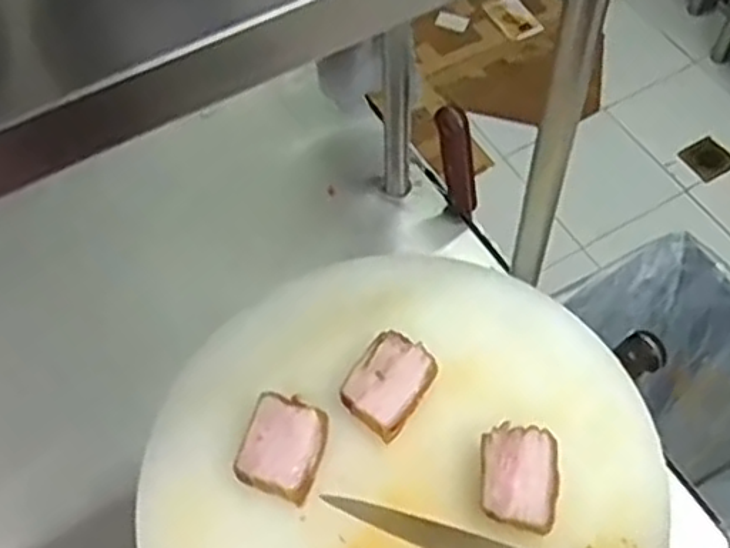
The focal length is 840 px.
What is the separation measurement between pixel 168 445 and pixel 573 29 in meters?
0.384

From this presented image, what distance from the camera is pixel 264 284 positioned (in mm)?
853

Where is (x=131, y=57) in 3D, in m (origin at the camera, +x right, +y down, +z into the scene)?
(-0.106, -0.099, 0.389)

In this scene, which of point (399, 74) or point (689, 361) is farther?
point (689, 361)

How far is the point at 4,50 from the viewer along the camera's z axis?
0.414 m

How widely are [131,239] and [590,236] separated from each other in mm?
1186

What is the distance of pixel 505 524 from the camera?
55.0 centimetres

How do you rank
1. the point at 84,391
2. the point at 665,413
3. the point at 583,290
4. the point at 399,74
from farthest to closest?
the point at 665,413 > the point at 583,290 > the point at 84,391 > the point at 399,74

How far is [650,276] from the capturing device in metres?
1.063

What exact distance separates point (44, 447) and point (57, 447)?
11 millimetres

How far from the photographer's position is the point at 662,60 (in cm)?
202.4

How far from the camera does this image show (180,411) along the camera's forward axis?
1.984 feet

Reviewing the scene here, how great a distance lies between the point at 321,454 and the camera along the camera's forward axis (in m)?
0.582

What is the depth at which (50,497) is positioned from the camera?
77.1 centimetres

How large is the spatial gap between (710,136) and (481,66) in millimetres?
574

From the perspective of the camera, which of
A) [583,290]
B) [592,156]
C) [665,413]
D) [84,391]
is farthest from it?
[592,156]

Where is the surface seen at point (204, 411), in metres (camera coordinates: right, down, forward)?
(-0.114, 0.098, 0.606)

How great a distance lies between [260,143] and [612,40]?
1.459 m

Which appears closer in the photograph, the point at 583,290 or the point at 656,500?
the point at 656,500

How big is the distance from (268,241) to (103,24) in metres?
0.481

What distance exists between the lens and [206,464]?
1.932 ft

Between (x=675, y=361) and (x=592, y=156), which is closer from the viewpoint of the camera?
(x=675, y=361)

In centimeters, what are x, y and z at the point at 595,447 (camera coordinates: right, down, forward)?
(16.1, 12.1, 57.7)
